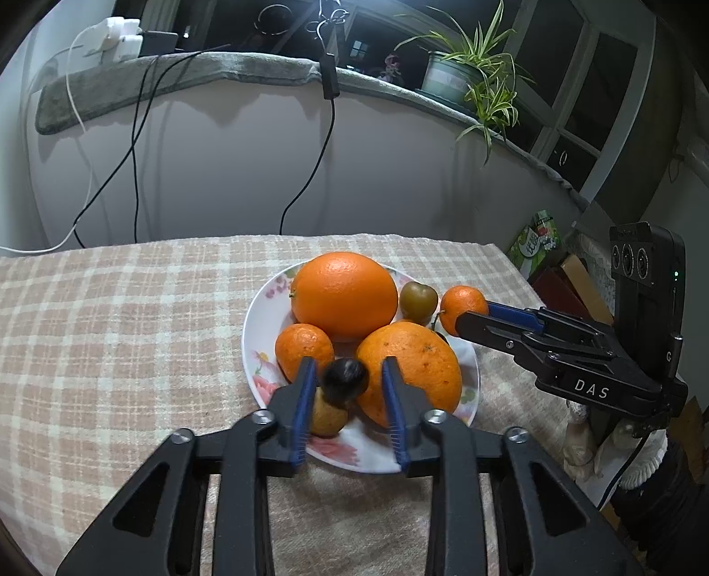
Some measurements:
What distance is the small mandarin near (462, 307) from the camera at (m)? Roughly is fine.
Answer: 0.18 meters.
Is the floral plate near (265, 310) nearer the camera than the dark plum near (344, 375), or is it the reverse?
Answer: The dark plum.
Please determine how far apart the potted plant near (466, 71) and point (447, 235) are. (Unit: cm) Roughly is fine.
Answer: 39 centimeters.
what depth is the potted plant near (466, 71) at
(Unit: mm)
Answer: 372 millimeters.
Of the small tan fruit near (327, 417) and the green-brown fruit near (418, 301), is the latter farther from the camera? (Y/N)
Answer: Y.
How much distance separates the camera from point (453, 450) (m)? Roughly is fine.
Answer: 0.06 meters.
